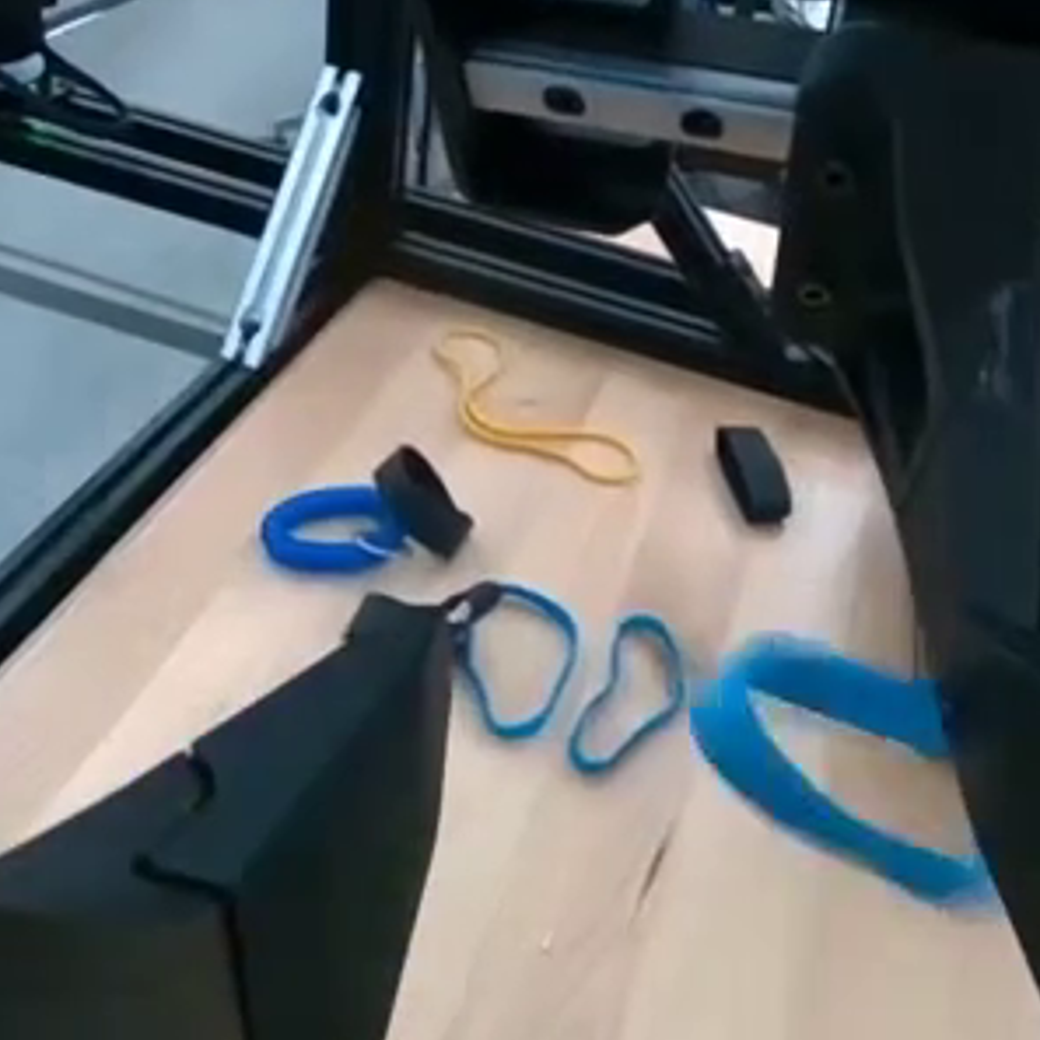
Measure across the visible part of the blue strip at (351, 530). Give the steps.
Physical size ≈ 5.6 cm
Edge pixels: (260, 530), (404, 530)
Apparent size = 404 - 260 = 144 px
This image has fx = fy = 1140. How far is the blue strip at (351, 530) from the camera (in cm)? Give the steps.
Depth = focal length · physical size / apparent size = 1140 · 5.6 / 144 = 44.3 cm
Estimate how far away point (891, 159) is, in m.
0.14
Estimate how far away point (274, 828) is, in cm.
6.4
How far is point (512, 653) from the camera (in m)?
0.43
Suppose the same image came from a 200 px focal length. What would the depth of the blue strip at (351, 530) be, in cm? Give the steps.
Depth = focal length · physical size / apparent size = 200 · 5.6 / 144 = 7.8 cm
